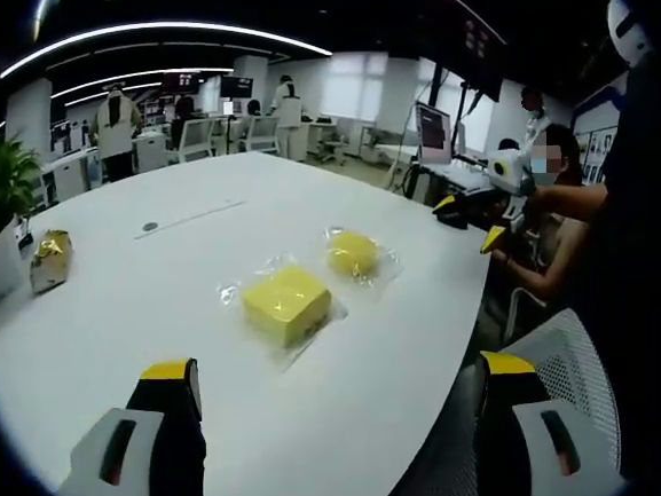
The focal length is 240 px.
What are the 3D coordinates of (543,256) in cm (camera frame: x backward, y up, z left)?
(-67.7, -3.2, -83.3)

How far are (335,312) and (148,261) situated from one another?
33.1 centimetres

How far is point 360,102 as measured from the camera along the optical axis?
4472 millimetres

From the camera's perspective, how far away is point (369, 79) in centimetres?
417.7

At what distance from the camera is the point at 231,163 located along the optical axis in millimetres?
920

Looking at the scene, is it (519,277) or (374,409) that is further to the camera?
(519,277)

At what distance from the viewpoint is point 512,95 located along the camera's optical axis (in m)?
2.79

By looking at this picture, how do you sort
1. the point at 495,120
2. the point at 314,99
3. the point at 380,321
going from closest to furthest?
the point at 380,321 < the point at 495,120 < the point at 314,99

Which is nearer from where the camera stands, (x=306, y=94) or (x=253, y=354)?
(x=253, y=354)

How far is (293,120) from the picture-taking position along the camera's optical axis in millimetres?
3312

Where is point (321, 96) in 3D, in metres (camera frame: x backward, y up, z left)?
(-4.868, 3.515, 0.238)

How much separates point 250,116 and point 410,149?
1990 mm

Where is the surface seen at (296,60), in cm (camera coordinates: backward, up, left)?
(-486.4, 486.0, 93.4)

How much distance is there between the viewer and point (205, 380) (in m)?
0.20

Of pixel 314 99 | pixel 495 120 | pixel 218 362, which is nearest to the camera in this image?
pixel 218 362

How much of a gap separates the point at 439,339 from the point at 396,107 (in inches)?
194.56

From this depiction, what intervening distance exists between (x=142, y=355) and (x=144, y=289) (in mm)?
122

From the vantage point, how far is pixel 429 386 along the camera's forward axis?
0.23 metres

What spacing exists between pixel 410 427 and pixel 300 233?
0.39 metres

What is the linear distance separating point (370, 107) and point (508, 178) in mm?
5009

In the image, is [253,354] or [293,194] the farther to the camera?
[293,194]

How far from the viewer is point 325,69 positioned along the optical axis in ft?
15.00

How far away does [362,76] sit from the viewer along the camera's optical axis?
4224mm
